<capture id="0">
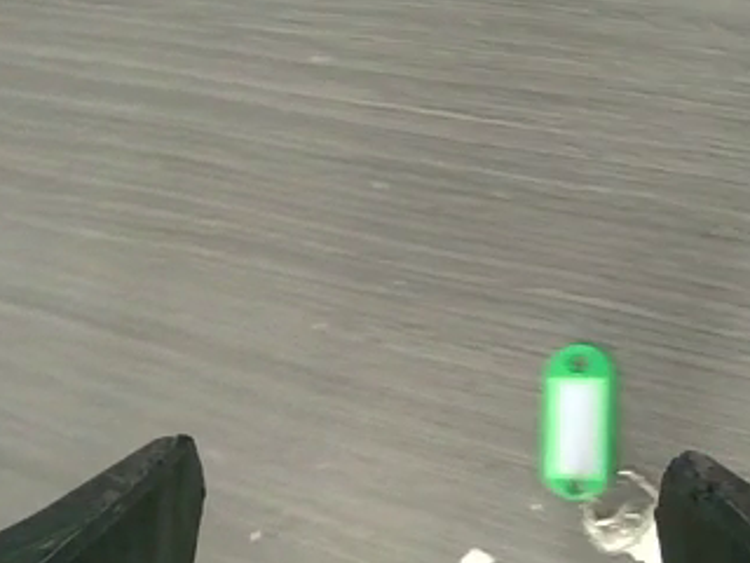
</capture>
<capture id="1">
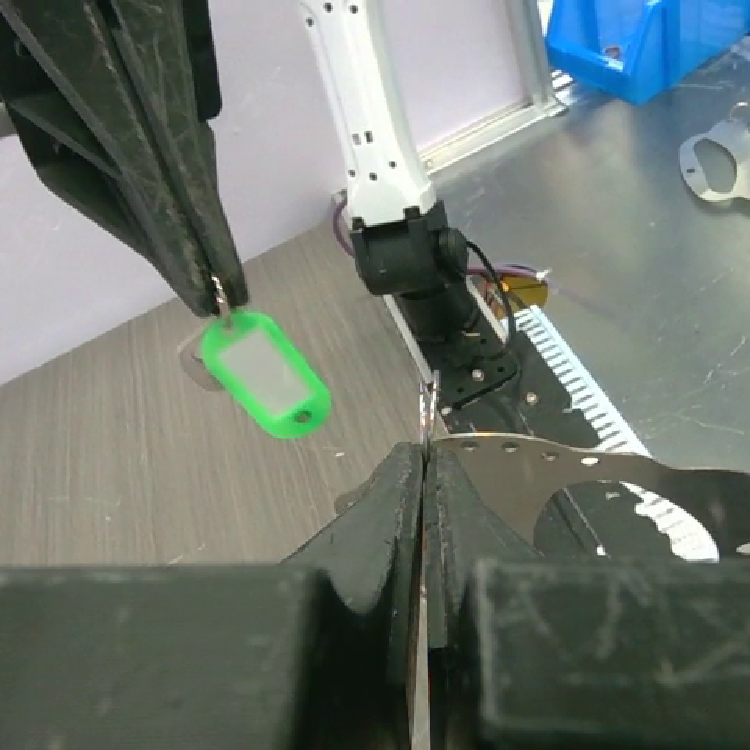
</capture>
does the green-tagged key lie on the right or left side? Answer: left
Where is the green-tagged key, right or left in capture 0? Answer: right
